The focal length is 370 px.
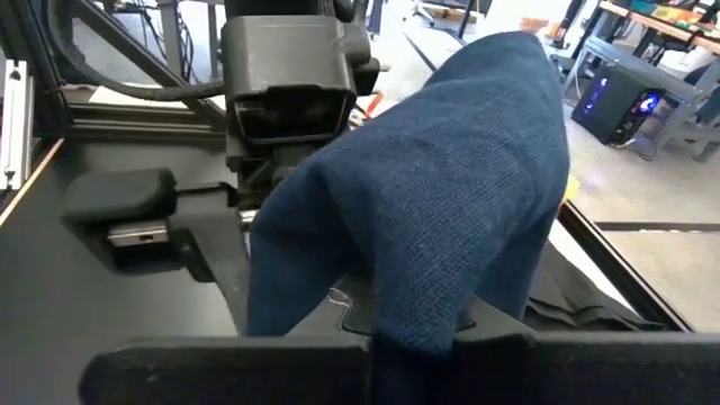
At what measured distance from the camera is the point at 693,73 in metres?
2.715

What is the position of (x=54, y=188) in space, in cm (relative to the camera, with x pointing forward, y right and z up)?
(42.9, -36.0, 1.3)

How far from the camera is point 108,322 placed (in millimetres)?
318

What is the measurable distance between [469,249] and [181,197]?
13.4 centimetres

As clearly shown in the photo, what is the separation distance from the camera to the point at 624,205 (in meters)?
2.265

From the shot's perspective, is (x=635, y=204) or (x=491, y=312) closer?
(x=491, y=312)

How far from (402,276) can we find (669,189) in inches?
129.02

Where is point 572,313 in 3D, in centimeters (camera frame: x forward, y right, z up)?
(38.2, 22.5, -12.0)

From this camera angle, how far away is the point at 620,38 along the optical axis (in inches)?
128.83

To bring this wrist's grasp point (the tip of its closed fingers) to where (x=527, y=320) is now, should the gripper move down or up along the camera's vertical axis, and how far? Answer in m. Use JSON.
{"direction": "down", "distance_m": 0.107}

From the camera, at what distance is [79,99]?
0.540 m

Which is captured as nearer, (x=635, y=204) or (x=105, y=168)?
(x=105, y=168)

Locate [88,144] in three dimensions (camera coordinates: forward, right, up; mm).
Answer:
(502, -374, 76)

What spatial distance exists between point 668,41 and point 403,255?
4.086 metres

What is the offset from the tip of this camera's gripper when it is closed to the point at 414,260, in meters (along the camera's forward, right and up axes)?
(-0.042, 0.000, 0.007)

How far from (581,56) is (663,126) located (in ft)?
3.413

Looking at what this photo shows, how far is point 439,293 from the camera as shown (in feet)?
0.208

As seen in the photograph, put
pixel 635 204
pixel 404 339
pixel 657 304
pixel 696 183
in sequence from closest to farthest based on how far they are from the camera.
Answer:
pixel 404 339, pixel 657 304, pixel 635 204, pixel 696 183

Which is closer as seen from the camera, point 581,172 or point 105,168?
point 105,168

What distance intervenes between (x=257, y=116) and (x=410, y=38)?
4.379 m

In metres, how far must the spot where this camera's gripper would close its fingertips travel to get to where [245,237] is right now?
0.079

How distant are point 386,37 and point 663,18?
241.0 centimetres

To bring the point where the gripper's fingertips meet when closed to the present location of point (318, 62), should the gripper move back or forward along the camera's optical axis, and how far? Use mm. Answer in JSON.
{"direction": "forward", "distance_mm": 30}

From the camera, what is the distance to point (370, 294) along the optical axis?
0.240 feet

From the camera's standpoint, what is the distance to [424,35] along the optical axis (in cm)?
434.5

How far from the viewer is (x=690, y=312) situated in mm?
1644

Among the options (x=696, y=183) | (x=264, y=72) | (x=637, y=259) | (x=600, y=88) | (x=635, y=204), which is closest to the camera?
(x=264, y=72)
